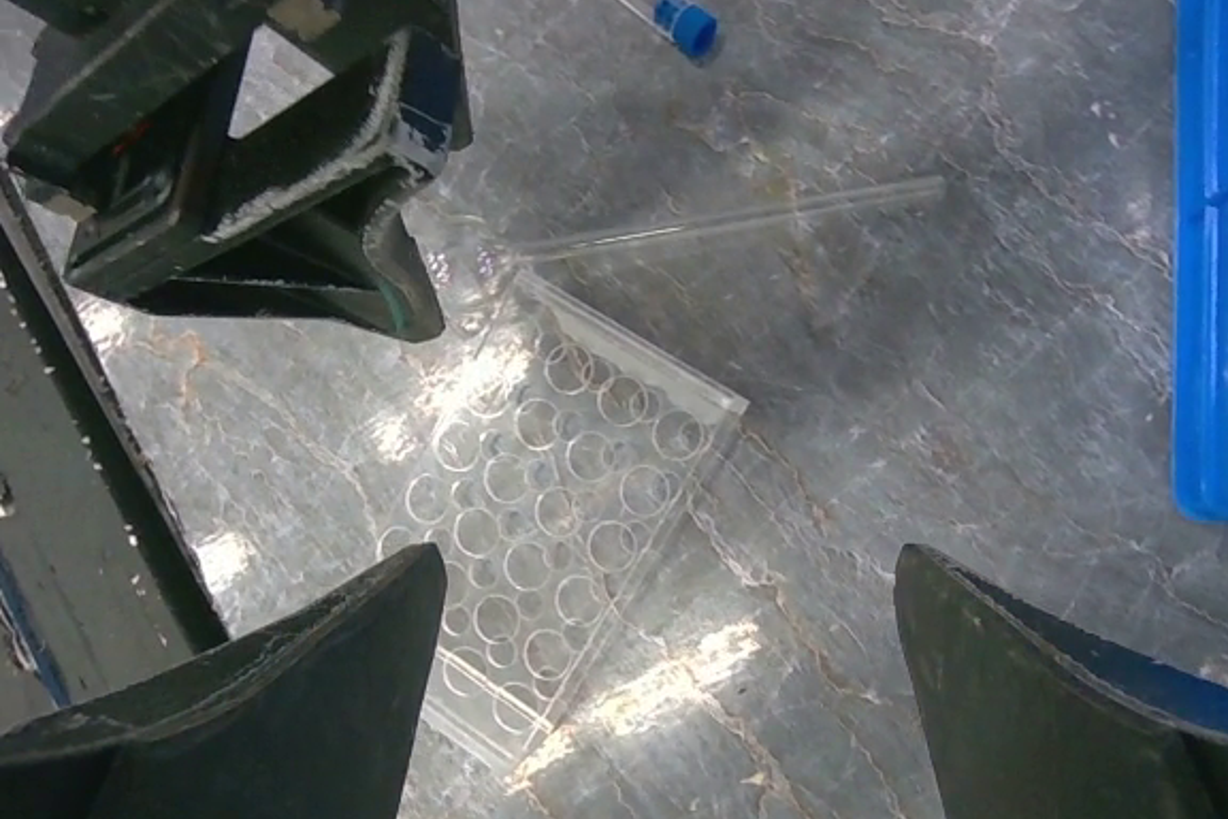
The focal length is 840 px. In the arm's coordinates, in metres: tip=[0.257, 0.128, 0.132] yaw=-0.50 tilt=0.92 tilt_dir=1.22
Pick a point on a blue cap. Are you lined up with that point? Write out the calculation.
Blue cap: at (693, 30)
Going straight down, the gripper lands at: (740, 534)
Offset right in the image ≈ -0.012 m
Offset up in the image ≈ 0.158 m
Image right, in the arm's axes = (cos(yaw), sin(yaw)) = (cos(-0.50), sin(-0.50)) = (0.878, -0.479)
Image up, in the arm's axes = (-sin(yaw), cos(yaw)) = (0.479, 0.878)
Move = offset right × image right + offset up × image up = -0.012 × (0.878, -0.479) + 0.158 × (0.479, 0.878) = (0.065, 0.144) m
New position = tip + move = (0.257, 0.128) + (0.065, 0.144) = (0.322, 0.272) m
Length of the move = √(0.065² + 0.144²) = 0.158 m
Lined up (within 0.02 m)? 0.158 ≥ 0.02, so no
